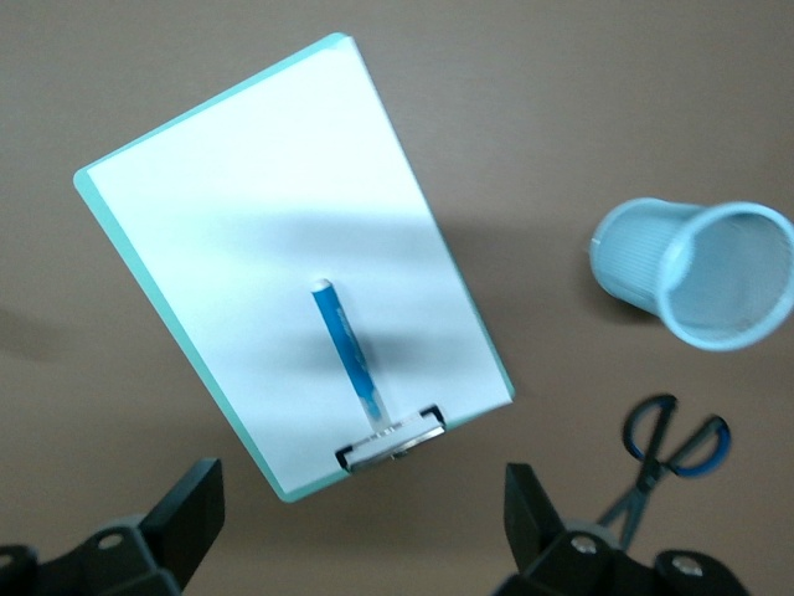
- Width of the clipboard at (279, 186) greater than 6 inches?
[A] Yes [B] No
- A
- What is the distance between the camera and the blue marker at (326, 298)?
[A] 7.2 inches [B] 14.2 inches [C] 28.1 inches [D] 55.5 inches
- B
